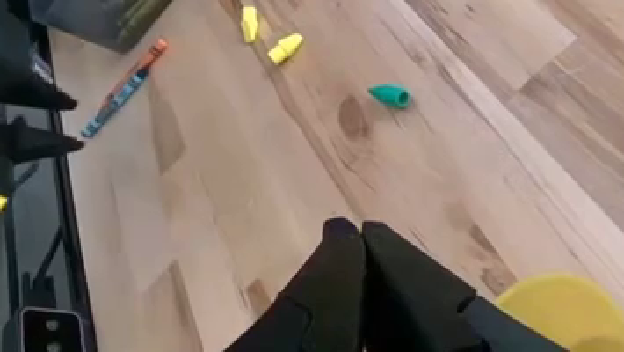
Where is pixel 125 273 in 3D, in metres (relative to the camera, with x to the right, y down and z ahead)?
(-0.136, 0.071, 0.419)

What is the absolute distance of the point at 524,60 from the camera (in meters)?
0.269

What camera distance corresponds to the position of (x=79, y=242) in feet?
1.555

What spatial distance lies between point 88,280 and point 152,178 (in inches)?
3.74

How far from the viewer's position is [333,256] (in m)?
0.088

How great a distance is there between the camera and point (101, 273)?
439 mm

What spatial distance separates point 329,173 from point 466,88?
0.294 feet

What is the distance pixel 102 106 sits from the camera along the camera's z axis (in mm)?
512

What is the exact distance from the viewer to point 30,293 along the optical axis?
16.67 inches

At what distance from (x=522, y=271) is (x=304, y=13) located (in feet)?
0.738

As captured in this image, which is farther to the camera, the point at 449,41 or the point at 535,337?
the point at 449,41

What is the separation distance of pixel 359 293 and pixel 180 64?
414 millimetres

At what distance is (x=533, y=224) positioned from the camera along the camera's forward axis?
0.244m

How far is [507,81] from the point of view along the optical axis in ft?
0.891

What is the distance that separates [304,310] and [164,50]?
1.471 ft

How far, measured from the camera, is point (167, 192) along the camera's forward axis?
417 millimetres

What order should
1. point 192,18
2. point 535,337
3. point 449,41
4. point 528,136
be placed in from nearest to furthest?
point 535,337 < point 528,136 < point 449,41 < point 192,18

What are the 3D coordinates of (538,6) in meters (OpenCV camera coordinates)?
(0.110, -0.083, 0.272)

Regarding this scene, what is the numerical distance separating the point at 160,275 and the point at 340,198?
0.499 feet

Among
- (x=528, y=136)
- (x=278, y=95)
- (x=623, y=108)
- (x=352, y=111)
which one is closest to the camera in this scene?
(x=623, y=108)

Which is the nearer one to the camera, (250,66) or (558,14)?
(558,14)

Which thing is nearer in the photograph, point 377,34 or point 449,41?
point 449,41

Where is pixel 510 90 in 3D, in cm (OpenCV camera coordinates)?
(9.5, -4.1, 26.9)
